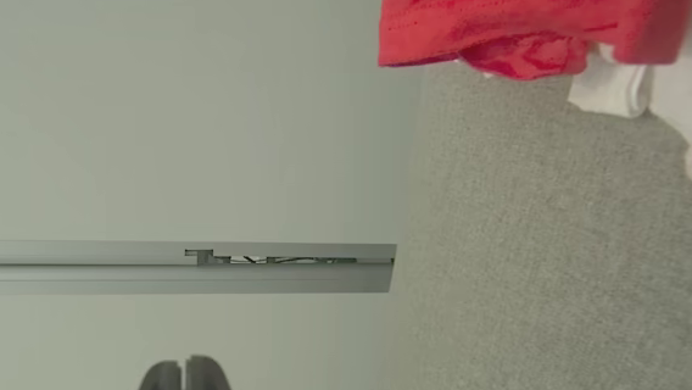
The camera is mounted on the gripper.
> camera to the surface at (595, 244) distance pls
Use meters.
0.226
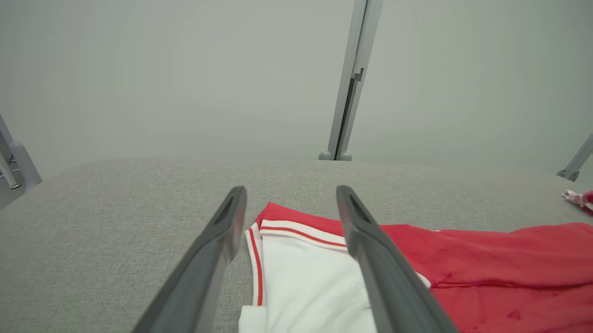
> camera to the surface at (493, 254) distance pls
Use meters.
0.221
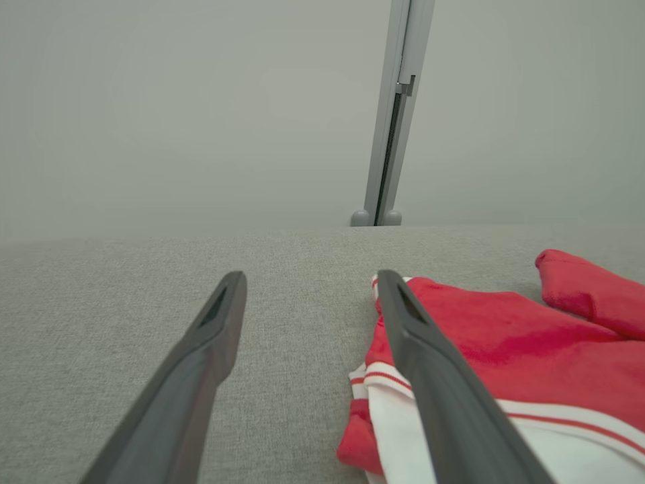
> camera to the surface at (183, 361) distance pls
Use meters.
0.070
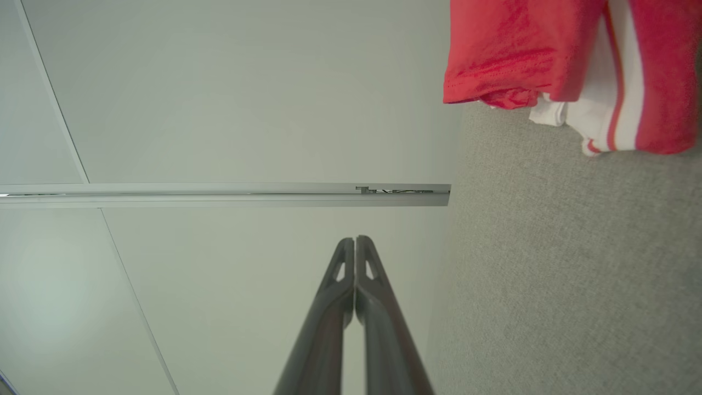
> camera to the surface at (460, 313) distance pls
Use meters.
0.334
